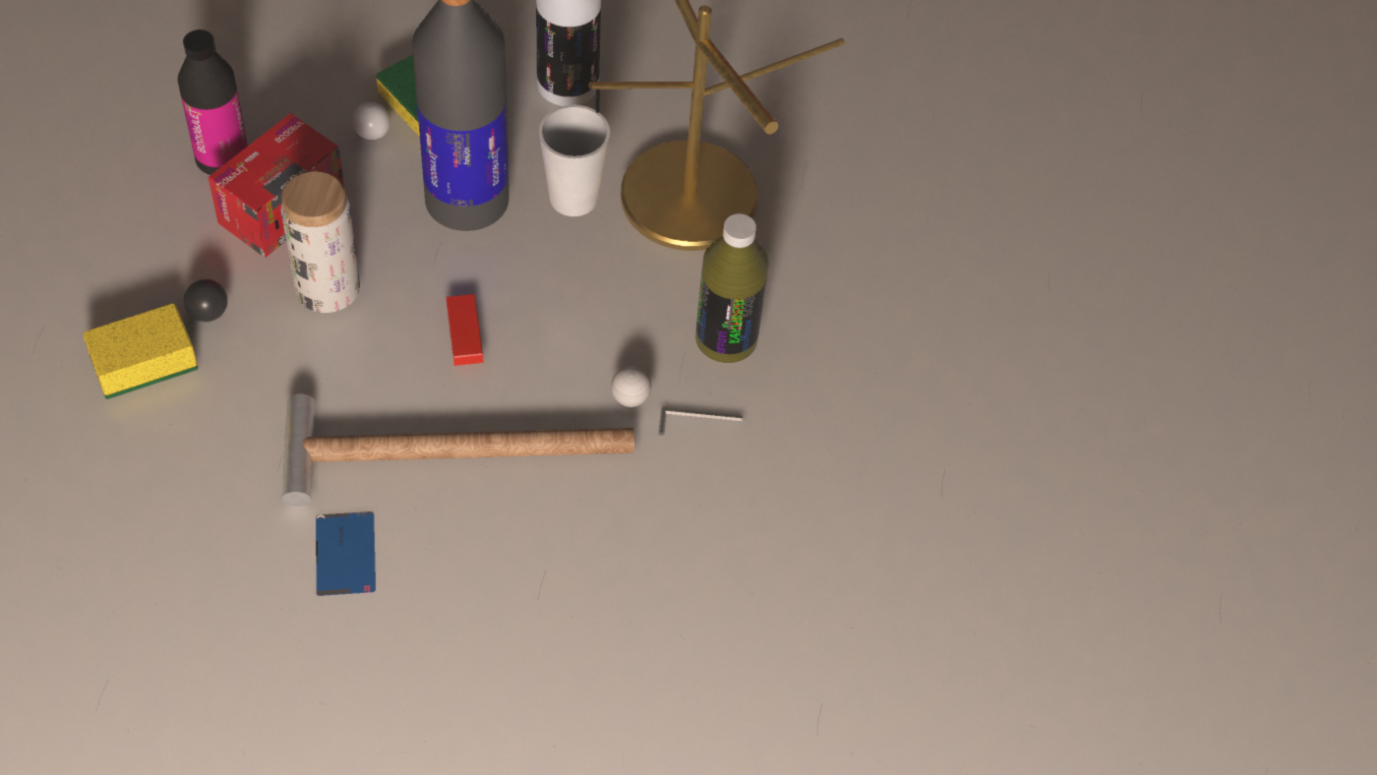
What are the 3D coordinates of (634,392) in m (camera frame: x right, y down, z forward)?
(-0.052, 0.005, 1.961)

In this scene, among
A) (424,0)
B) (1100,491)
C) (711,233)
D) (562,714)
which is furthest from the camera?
(424,0)

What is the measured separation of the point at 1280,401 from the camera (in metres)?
2.037

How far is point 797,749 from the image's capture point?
179.4 centimetres

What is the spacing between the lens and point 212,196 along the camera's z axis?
205.3cm

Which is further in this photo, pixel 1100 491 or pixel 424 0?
pixel 424 0

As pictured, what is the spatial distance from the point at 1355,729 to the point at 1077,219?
2.013ft

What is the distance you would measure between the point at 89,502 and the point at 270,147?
408mm

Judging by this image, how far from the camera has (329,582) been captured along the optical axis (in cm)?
186.2

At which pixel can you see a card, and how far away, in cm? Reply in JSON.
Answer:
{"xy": [345, 554], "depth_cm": 187.9}

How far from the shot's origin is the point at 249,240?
6.775 ft

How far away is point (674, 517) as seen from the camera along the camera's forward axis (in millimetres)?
1922

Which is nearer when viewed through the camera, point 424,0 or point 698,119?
point 698,119

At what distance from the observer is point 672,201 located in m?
2.123

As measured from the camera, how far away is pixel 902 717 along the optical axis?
1.818 meters

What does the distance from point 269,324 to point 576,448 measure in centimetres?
34.5

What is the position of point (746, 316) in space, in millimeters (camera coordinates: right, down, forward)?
(56, -69, 1966)

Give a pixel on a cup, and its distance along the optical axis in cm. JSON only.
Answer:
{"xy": [573, 156], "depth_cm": 193.0}

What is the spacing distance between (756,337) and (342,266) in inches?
16.27
